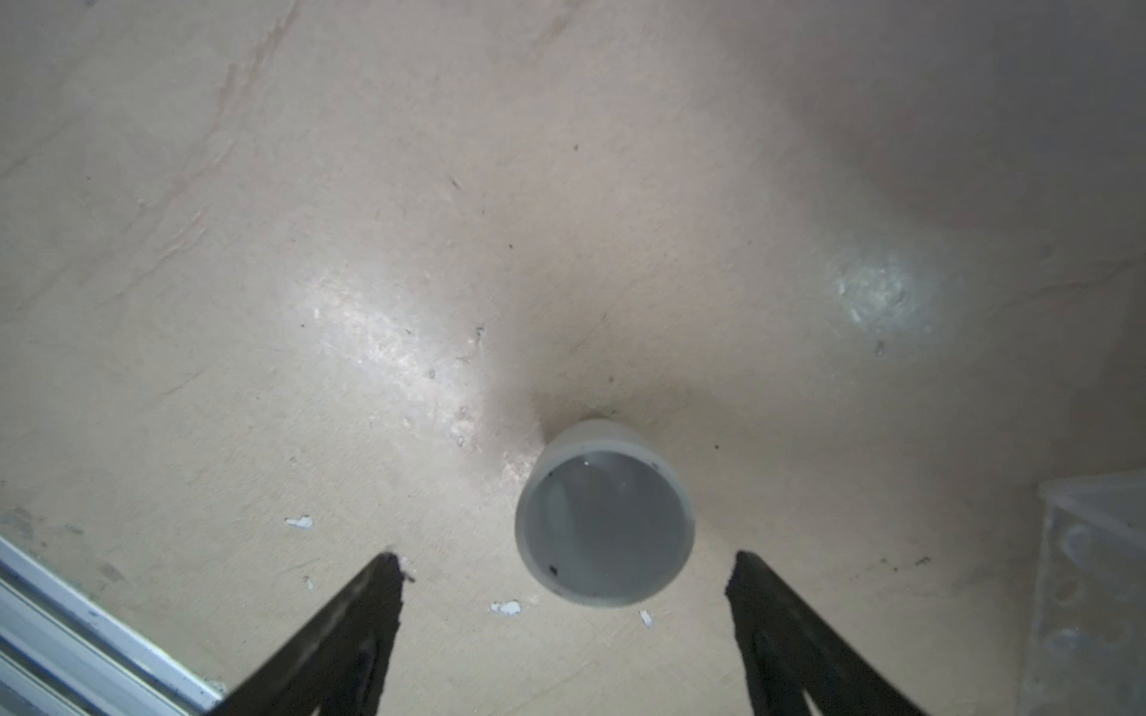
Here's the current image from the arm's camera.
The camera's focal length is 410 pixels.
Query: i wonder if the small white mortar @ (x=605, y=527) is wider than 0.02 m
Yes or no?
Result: yes
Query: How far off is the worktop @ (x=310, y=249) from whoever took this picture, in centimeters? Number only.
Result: 12.7
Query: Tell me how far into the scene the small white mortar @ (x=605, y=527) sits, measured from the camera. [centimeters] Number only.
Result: 12.3
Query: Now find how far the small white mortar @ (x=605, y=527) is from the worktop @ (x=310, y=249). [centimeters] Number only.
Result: 12.2
